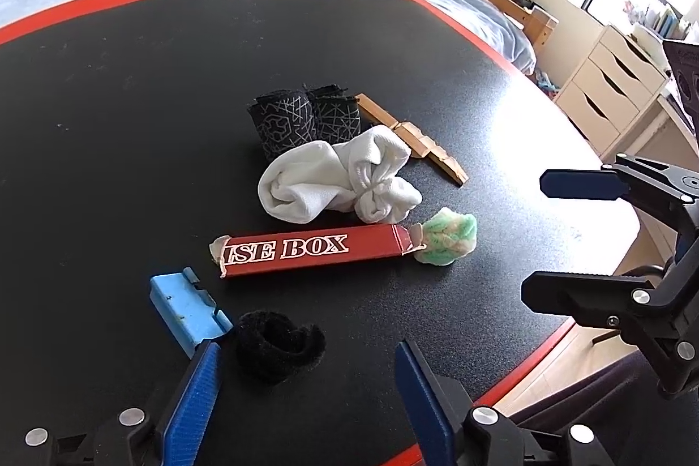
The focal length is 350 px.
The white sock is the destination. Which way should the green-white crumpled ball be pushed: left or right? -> Left
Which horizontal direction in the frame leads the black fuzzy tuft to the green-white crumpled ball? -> Right
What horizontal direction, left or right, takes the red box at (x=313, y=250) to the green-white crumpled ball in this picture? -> Right
